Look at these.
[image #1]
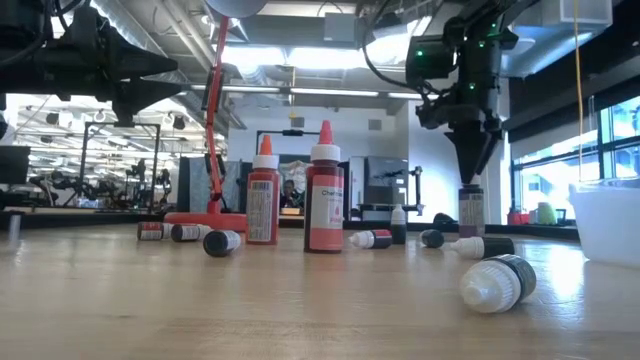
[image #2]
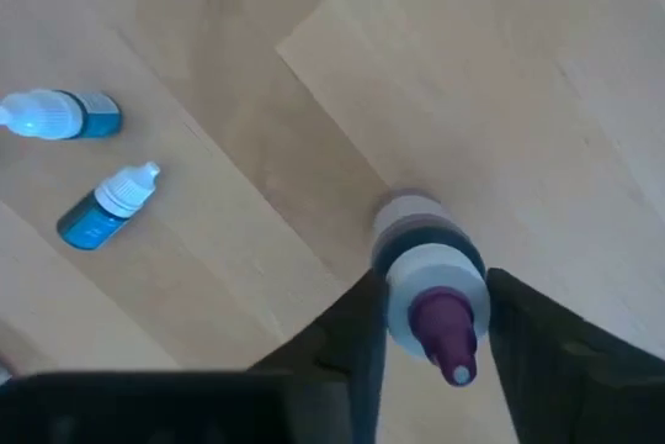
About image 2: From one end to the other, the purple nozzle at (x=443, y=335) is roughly 2.1 centimetres.
